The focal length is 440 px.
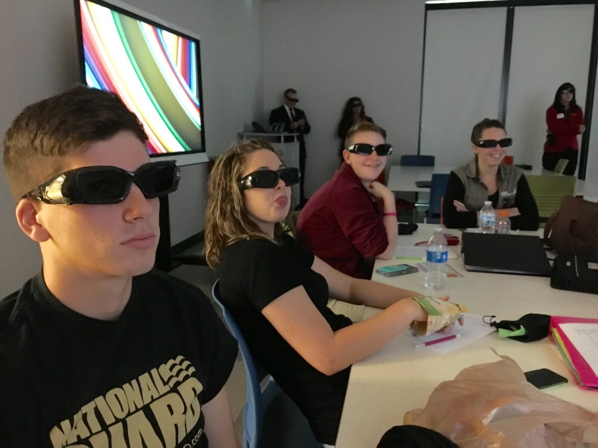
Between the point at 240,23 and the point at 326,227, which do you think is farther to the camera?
the point at 240,23

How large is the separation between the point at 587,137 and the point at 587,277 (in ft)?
20.3

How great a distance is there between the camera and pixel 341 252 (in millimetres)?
2113

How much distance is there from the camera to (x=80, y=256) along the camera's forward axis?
738 mm

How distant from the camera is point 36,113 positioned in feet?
2.48

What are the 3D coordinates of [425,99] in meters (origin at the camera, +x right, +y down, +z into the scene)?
(1.97, -1.93, 6.91)

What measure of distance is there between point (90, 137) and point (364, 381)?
0.77 meters

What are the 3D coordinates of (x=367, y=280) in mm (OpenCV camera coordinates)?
(271, 222, 1755)

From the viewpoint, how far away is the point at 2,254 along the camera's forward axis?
2.41 meters

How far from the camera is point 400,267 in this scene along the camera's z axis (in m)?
1.83

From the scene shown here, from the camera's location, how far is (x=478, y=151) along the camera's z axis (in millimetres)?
2695

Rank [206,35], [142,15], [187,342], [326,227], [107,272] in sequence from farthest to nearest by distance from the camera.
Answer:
1. [206,35]
2. [142,15]
3. [326,227]
4. [187,342]
5. [107,272]

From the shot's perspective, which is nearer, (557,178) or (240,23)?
(557,178)

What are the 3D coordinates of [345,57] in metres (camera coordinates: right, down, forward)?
(0.72, -2.60, 6.92)

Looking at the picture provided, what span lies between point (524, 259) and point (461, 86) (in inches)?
224

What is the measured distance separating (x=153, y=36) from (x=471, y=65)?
5043 mm

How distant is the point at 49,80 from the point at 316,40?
196 inches

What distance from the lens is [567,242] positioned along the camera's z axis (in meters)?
1.85

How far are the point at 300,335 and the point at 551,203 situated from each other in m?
3.05

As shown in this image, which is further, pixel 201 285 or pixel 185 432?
pixel 201 285

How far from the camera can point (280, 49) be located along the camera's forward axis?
23.1 feet

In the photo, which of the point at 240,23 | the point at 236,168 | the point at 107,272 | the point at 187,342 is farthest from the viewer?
the point at 240,23

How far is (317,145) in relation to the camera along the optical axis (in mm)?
7273
